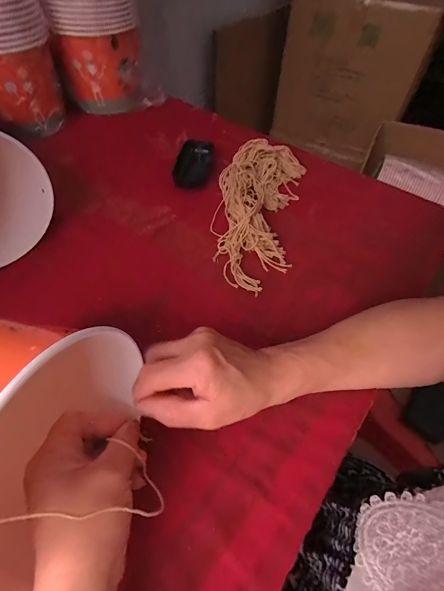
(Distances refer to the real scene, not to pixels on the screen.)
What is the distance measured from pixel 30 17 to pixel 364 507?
0.760m

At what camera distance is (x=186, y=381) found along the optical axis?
237 millimetres

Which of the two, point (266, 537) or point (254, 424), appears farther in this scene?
point (254, 424)

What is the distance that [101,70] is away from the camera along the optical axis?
23.21 inches

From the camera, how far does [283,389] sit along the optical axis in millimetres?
272

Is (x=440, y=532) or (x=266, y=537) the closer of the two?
(x=440, y=532)

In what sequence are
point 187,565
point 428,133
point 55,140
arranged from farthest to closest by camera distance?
1. point 428,133
2. point 55,140
3. point 187,565

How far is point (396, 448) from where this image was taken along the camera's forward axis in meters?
0.619

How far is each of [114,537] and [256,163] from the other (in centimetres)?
51.1

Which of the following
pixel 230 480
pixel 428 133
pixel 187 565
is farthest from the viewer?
pixel 428 133

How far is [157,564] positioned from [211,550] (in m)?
0.041

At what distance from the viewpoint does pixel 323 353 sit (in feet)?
0.944

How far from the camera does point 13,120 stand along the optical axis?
54.6cm

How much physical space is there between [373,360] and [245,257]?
0.670 feet

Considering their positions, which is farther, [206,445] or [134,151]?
[134,151]

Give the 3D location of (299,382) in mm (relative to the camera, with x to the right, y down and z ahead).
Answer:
(68, 76, 276)

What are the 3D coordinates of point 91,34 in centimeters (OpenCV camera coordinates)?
(-22.6, -45.0, 54.5)

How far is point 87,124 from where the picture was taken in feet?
2.094

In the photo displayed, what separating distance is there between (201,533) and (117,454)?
0.099 metres

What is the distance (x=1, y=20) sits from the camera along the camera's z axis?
18.98 inches

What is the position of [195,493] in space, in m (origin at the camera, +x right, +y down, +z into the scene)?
(-0.022, 0.166, 0.265)

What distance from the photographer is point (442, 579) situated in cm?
17.6

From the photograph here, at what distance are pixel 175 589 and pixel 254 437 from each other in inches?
4.77
